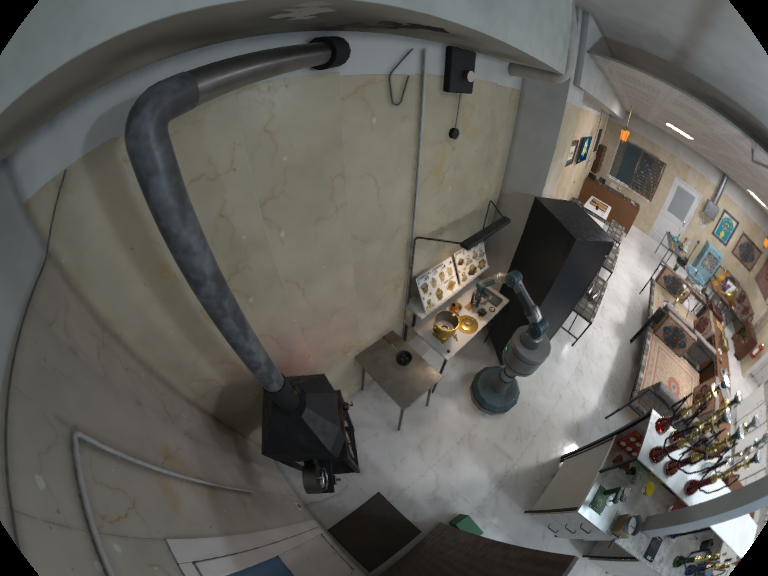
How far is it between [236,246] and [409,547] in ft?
8.38

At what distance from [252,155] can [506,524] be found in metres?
3.14

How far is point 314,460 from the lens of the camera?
1.25m

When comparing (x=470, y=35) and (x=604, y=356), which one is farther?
(x=604, y=356)

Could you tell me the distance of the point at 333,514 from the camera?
1.74m

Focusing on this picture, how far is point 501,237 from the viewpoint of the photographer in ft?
8.22

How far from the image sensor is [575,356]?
281.4cm

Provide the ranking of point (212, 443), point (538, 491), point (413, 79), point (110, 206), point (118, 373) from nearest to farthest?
point (110, 206)
point (118, 373)
point (413, 79)
point (212, 443)
point (538, 491)

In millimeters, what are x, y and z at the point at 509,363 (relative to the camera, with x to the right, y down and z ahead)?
(994, 598, 1931)

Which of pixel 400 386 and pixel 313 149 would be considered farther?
pixel 400 386

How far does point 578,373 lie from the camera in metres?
2.64

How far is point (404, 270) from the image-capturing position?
192.3 centimetres

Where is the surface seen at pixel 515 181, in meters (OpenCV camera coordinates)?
(1.166, -0.944, 2.079)

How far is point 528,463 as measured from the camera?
6.551ft

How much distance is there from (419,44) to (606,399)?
3.88m

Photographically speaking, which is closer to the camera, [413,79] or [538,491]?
[413,79]

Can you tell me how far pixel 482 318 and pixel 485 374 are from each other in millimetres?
651

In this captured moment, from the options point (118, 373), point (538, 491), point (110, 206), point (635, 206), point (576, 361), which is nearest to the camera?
point (110, 206)

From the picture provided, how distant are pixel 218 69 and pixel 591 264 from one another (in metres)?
2.43

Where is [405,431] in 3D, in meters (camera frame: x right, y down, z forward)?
(0.205, 1.366, 2.326)

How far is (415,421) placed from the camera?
7.862 ft

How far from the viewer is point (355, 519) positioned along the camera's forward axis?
5.623 feet

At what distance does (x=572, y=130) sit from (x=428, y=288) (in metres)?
1.98
